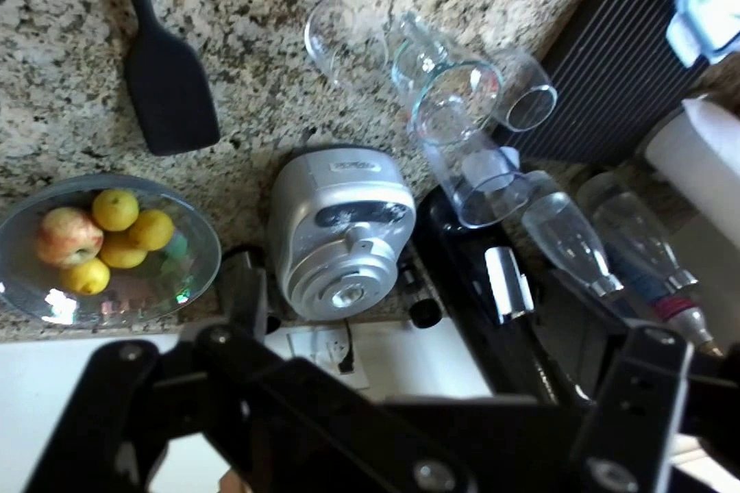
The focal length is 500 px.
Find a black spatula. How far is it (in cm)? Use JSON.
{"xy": [168, 87], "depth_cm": 60.4}
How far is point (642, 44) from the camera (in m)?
0.743
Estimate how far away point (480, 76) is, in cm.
68.5
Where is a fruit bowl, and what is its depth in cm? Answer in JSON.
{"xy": [150, 289], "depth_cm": 74.6}
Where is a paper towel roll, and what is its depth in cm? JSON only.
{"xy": [695, 151], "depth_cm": 86.3}
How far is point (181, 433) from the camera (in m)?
0.115
